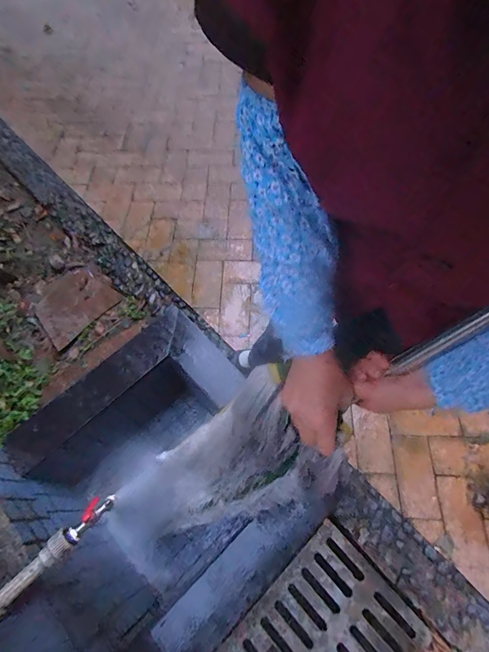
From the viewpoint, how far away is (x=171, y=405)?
1153 millimetres

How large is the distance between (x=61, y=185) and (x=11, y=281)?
556 millimetres

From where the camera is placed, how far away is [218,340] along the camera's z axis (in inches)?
50.80

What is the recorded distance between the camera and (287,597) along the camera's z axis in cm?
94.6

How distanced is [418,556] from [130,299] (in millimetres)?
1273

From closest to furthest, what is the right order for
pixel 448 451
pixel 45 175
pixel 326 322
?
1. pixel 326 322
2. pixel 448 451
3. pixel 45 175

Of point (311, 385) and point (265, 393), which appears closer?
point (311, 385)

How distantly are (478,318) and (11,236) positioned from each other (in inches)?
68.87

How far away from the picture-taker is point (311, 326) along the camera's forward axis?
14.73 inches

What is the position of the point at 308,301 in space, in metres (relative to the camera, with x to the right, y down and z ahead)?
(0.067, -0.026, 0.367)

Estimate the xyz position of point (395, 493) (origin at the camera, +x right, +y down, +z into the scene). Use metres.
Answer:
(0.447, 0.496, 1.041)

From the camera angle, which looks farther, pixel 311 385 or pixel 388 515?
pixel 388 515

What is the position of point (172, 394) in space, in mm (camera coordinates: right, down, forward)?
(-239, 230, 1177)

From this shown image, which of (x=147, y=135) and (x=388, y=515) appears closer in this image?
(x=388, y=515)

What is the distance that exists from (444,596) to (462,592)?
48 mm

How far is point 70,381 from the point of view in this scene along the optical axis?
49.16 inches

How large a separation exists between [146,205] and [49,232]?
43.9cm

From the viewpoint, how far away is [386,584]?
3.139 feet

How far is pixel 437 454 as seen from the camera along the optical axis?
1090 mm

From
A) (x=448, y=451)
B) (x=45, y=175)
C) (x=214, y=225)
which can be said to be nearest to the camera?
(x=448, y=451)

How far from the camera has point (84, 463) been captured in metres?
0.95

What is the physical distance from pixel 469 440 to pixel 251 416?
0.97 meters

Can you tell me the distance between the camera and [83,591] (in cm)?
67.9
